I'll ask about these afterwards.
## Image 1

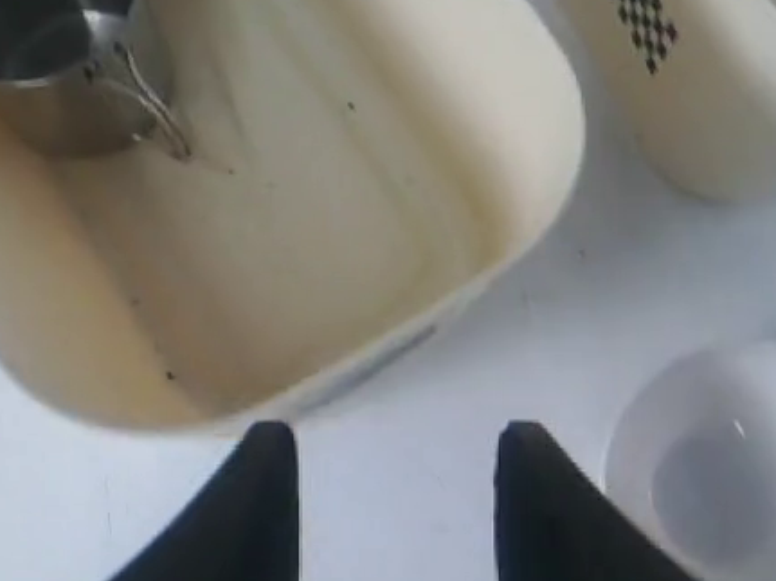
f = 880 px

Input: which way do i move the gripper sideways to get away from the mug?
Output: right
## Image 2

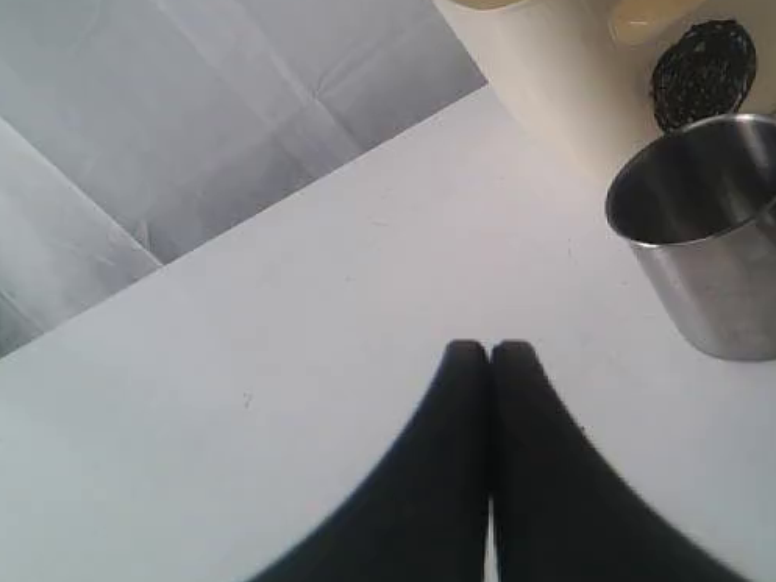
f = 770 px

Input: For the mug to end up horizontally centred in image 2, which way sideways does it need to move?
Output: left
